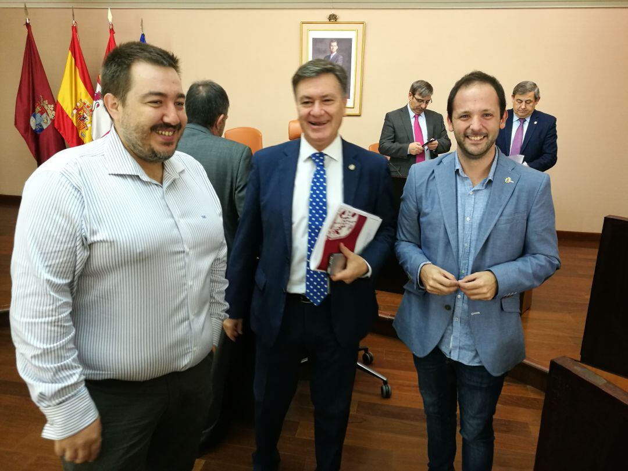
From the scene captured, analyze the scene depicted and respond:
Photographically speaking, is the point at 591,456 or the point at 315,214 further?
the point at 315,214

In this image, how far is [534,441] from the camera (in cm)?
217

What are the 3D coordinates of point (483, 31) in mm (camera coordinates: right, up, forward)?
(2056, 2480, 5164)

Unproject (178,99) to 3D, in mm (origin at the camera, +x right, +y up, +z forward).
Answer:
(-354, 356, 1111)

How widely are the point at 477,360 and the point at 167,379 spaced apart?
99 cm

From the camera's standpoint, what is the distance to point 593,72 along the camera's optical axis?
509cm

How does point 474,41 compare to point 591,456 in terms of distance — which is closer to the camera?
point 591,456

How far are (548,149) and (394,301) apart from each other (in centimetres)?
211

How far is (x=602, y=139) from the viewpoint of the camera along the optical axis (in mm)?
5250

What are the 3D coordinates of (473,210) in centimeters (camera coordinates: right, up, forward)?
(53, 8, 142)

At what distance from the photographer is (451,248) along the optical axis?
1428 millimetres

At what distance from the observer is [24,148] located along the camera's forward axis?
6.35 meters

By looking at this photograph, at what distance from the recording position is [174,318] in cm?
113

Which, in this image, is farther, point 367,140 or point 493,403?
point 367,140

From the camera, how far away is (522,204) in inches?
53.2

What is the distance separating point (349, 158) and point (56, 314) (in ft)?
3.30

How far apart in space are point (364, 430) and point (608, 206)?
487cm

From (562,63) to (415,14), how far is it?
6.07 ft

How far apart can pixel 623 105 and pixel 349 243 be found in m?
5.45

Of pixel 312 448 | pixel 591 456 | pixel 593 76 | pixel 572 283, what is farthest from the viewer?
pixel 593 76

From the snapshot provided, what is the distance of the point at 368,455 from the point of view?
6.80 feet

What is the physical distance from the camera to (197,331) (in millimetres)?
1209

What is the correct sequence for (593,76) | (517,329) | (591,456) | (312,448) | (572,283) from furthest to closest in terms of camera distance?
(593,76) → (572,283) → (312,448) → (517,329) → (591,456)
